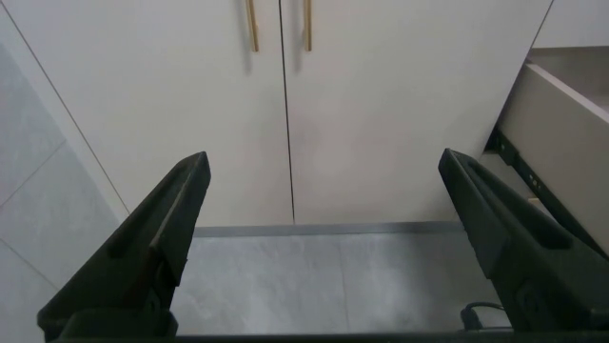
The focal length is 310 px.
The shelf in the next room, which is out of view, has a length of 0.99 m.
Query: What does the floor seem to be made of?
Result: The floor seems to be made of tile.
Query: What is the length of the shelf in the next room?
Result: The shelf in the next room is 0.99 m long.
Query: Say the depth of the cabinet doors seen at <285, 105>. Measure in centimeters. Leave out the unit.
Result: 55.8
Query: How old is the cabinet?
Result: I can't tell the cabinet's age from the photo.
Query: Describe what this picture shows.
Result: Two dark gripper fingers point toward a pair of pale cabinet doors with slim gold-coloured handles, above a grey floor and with an open drawer on the right.
